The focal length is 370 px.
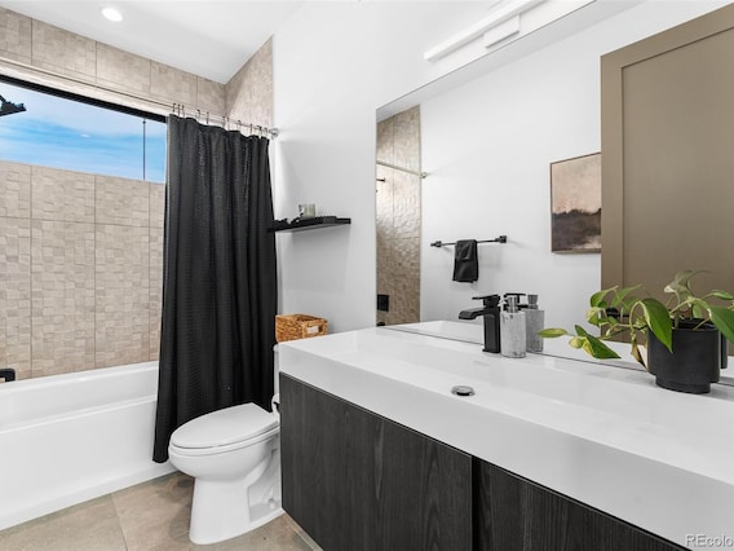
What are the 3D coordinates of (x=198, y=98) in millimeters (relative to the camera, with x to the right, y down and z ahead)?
(-1355, -1412, 2914)

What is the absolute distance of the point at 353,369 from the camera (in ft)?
3.37

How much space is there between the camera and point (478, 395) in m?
0.86

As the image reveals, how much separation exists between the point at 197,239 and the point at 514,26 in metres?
1.82

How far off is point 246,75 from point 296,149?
101 centimetres

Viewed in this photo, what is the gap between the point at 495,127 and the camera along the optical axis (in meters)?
1.25

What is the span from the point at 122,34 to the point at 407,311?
2.59 metres

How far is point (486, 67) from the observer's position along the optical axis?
4.19ft

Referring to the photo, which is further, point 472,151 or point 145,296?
point 145,296

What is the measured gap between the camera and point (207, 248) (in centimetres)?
214

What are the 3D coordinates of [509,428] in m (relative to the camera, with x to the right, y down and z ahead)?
(0.26, 0.28, 0.68)

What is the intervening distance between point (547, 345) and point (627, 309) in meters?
0.26

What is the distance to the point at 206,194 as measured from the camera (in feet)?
7.04

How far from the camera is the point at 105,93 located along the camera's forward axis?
2.49 m

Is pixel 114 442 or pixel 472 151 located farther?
pixel 114 442

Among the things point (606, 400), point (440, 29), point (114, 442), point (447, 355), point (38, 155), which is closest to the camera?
point (606, 400)

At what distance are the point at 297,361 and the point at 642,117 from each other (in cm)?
120

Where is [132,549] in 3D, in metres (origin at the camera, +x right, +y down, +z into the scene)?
(-0.99, 1.16, 1.53)

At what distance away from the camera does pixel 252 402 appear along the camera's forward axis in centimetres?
217

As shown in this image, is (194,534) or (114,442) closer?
(194,534)

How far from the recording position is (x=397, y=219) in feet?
5.18

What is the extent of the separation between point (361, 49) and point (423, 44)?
42cm

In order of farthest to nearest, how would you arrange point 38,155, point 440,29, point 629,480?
point 38,155 → point 440,29 → point 629,480
